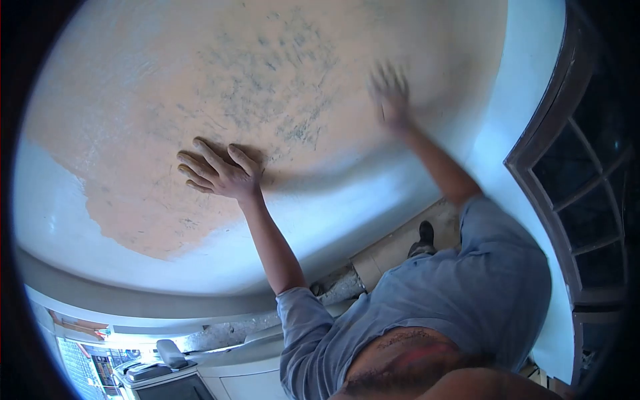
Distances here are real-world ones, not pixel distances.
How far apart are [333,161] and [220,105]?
29.0 centimetres

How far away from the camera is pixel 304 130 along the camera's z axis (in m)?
0.36

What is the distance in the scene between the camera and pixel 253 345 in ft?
3.23

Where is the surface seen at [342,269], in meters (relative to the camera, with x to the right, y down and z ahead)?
(0.130, 0.587, 1.674)

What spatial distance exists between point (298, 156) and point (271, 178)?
7.6cm

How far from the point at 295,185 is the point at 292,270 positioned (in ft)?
0.65

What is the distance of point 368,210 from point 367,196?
0.16m

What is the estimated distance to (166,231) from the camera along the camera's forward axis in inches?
14.98

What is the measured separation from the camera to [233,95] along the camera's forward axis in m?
0.24

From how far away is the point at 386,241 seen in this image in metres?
1.48

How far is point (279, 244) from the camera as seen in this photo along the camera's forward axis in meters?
0.42

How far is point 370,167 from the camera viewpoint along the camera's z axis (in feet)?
1.84

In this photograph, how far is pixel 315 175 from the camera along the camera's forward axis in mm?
489

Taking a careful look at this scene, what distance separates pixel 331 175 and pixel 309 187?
0.210ft

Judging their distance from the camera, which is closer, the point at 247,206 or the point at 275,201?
the point at 247,206

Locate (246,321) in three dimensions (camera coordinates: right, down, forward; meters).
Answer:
(-0.976, 1.472, 2.019)

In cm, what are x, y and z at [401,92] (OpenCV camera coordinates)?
(14.9, -21.5, 34.9)

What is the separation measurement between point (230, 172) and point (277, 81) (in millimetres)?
168

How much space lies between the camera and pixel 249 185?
35.0cm
